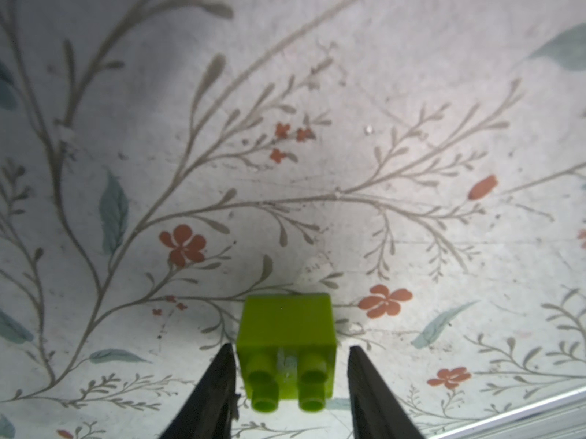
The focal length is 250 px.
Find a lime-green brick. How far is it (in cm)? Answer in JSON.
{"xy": [285, 346], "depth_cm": 7.5}
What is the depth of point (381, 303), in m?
0.09
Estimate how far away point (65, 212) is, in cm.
7.4
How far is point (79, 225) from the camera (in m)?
0.08
